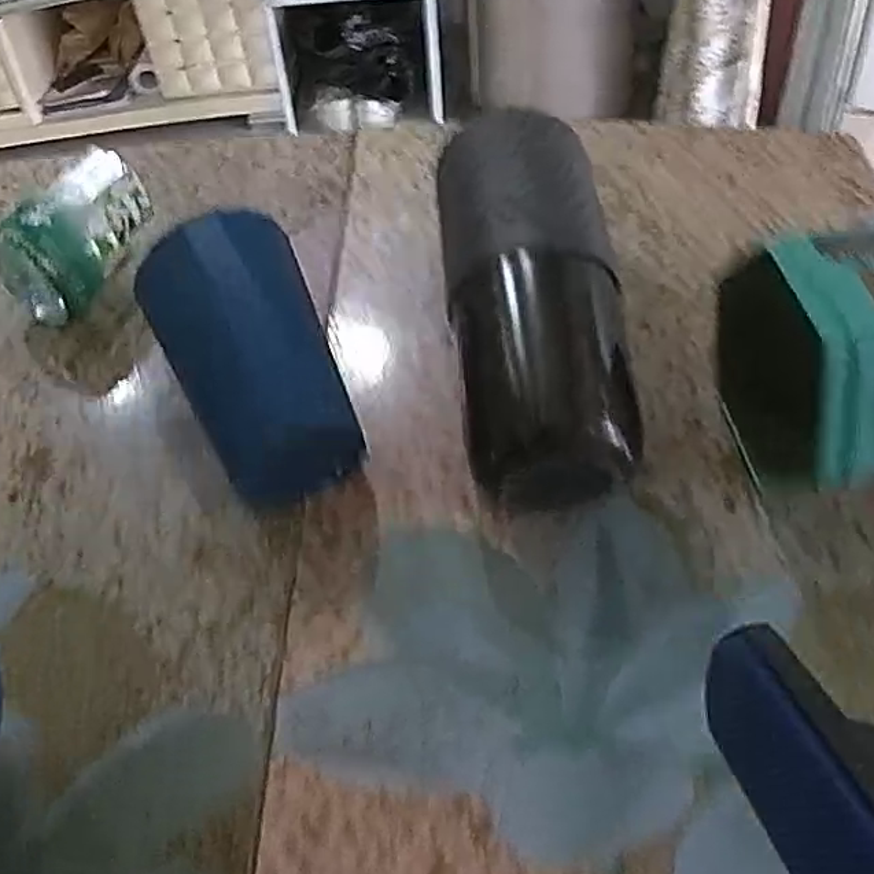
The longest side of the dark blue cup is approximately 12.4 centimeters.
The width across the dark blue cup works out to 6.0 centimeters.
